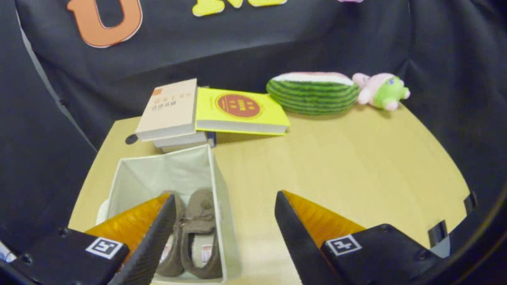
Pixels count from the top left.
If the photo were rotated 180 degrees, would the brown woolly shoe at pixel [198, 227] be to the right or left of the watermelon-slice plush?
Right
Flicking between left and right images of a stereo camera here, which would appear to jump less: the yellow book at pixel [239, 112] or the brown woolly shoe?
The yellow book
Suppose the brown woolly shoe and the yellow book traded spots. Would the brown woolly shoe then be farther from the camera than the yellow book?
Yes
